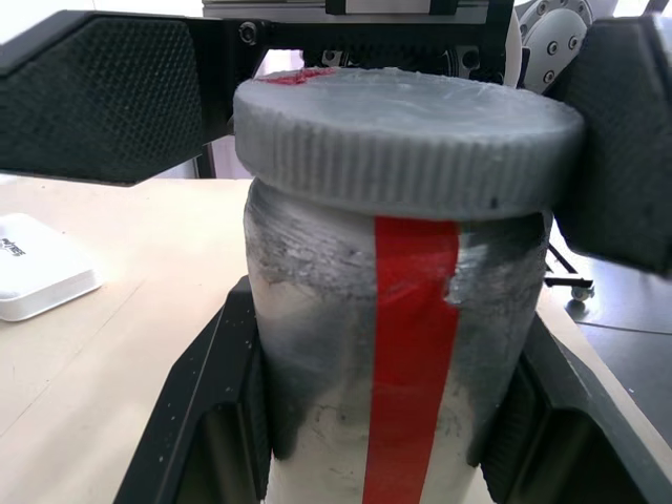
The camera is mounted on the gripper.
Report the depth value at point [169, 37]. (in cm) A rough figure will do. Roughly 7 cm from the viewpoint.
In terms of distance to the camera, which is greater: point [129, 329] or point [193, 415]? Point [129, 329], by depth.
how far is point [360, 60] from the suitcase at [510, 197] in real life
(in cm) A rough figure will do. No suitcase in view, so I can't say.
